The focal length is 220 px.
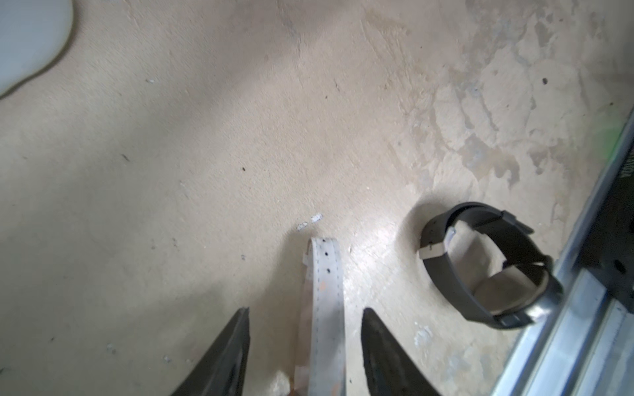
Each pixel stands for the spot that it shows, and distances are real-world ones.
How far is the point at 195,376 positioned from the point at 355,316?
0.279ft

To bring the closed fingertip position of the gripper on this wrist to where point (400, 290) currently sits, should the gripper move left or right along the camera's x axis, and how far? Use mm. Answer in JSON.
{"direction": "right", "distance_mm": 54}

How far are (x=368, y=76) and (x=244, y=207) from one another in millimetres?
110

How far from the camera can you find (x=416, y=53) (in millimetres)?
154

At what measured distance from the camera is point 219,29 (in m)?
0.13

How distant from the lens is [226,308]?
0.11m

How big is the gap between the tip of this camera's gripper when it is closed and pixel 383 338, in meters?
0.03

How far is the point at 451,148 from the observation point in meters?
0.15

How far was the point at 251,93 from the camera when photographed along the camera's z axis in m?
0.13

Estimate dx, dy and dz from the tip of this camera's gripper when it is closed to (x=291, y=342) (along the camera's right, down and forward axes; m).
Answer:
(-0.008, 0.022, 0.019)

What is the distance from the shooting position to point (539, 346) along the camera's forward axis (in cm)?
13.6

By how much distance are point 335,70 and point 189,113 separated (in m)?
0.09

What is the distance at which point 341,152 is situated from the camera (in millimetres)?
134

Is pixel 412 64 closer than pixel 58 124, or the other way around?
pixel 58 124

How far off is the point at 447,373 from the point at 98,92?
239 mm

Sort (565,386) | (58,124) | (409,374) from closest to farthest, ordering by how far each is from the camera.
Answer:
(409,374) → (58,124) → (565,386)

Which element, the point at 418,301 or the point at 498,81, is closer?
the point at 418,301

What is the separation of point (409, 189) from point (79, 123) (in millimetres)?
185

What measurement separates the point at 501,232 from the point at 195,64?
19.6 cm

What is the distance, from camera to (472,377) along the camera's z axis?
12.8 cm

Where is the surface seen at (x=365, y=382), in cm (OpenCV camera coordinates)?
(3.1, 9.5, 11.8)

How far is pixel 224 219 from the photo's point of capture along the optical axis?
117 millimetres

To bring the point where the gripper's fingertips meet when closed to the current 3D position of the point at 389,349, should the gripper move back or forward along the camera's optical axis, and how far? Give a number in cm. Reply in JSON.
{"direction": "back", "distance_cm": 2.5}

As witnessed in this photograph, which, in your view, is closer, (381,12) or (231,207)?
(231,207)

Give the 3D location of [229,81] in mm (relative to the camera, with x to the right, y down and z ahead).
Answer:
(-44, -60, 129)

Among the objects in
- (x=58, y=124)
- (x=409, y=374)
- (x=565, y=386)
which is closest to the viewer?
(x=409, y=374)

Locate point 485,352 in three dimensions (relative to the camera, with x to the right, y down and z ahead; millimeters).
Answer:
(106, 89, 131)
